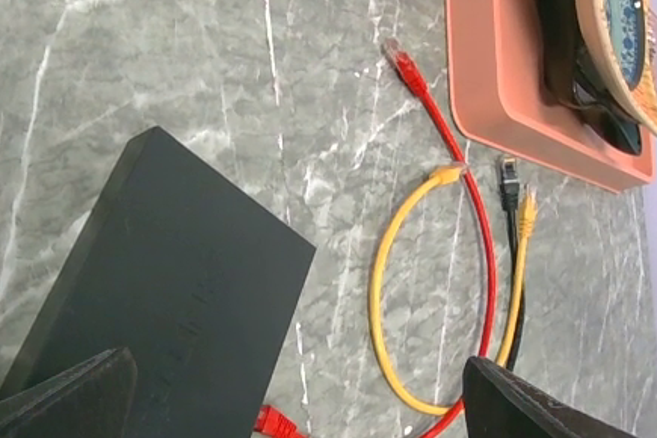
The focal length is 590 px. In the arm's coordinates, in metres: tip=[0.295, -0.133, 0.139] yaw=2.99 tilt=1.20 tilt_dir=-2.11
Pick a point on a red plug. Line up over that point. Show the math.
Red plug: pixel (399, 58)
Where the gripper would land: (86, 373)
Gap right in the image ≈ 0.185 m
Gap up in the image ≈ 0.211 m
Image right, in the arm's axes = (cos(yaw), sin(yaw)) = (cos(2.99), sin(2.99)) = (-0.989, 0.151)
Image up, in the arm's axes = (-sin(yaw), cos(yaw)) = (-0.151, -0.989)
Move = gap right · image right + gap up · image up = 0.185 · (-0.989, 0.151) + 0.211 · (-0.151, -0.989) = (-0.215, -0.181) m
Goal = tip + move = (0.295, -0.133) + (-0.215, -0.181) = (0.080, -0.314) m
Distance to move = √((-0.215)² + (-0.181)²) = 0.281 m
Lined up to begin with (within 0.02 m)? 0.281 ≥ 0.02, so no
